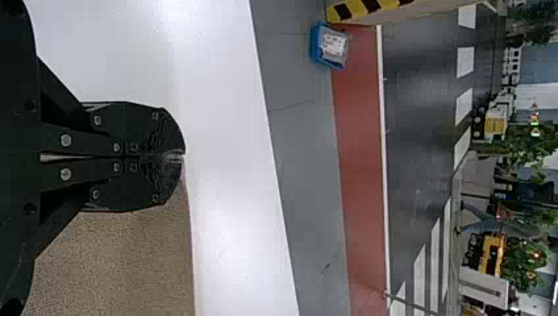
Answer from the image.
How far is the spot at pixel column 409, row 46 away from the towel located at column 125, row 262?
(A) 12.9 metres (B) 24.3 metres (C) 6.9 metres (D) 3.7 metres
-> D
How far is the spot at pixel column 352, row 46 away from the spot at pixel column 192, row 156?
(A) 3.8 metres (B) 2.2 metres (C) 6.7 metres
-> B
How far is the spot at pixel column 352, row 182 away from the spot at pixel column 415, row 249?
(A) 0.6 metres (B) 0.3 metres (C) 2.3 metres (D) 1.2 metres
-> C
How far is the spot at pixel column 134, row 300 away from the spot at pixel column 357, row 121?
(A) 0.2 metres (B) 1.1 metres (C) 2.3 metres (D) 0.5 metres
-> C
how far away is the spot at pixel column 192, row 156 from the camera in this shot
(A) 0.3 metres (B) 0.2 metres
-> A
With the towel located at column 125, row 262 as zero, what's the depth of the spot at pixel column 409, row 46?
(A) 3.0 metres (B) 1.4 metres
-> A
